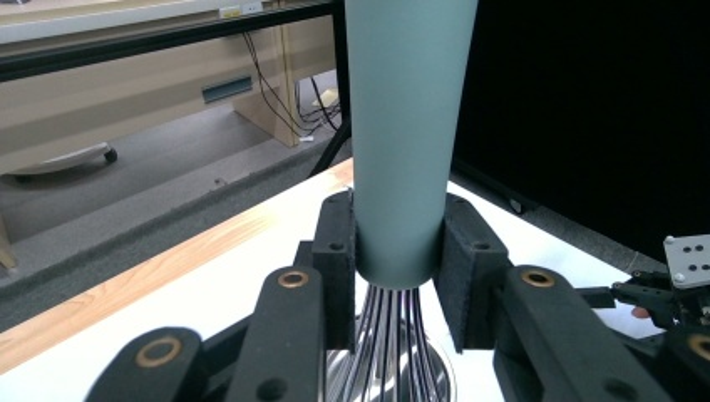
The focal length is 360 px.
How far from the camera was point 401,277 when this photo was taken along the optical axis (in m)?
0.093

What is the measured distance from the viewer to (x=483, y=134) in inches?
42.17

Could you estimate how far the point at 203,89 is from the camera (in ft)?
4.660

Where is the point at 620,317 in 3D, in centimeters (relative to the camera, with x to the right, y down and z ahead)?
(29.5, 12.9, 40.1)

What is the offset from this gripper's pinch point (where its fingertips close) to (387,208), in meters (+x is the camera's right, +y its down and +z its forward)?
(-0.002, -0.006, -0.032)

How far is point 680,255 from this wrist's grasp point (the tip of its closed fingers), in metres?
0.300

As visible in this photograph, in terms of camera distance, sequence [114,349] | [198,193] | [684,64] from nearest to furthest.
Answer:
[114,349]
[684,64]
[198,193]

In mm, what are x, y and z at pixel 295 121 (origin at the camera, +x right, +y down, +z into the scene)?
(-294, -394, 1793)

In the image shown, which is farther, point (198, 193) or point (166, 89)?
point (198, 193)

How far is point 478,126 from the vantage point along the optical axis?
1070mm

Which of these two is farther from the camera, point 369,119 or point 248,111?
point 248,111

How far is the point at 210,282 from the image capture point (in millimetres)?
445

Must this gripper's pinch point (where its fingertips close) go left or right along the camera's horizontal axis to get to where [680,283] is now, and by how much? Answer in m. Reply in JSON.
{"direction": "right", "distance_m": 0.237}

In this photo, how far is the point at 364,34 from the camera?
0.217 ft

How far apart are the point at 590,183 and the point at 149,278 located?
99.5cm

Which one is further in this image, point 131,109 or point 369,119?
point 131,109

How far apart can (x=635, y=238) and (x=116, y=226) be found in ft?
5.734

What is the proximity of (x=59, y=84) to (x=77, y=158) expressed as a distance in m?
0.627

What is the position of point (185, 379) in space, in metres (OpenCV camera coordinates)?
(-0.024, 0.025, 0.051)

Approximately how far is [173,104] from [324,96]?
0.875 metres

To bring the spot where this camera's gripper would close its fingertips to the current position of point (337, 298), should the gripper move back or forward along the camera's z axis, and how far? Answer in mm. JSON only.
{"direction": "back", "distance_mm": 37}

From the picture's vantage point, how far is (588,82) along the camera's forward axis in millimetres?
817

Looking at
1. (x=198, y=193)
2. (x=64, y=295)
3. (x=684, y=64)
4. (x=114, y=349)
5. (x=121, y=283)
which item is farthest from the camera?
(x=198, y=193)

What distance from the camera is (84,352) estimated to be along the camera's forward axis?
0.373m

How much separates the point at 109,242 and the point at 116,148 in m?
0.728

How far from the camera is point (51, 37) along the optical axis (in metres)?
0.988

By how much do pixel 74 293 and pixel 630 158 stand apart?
166.0cm
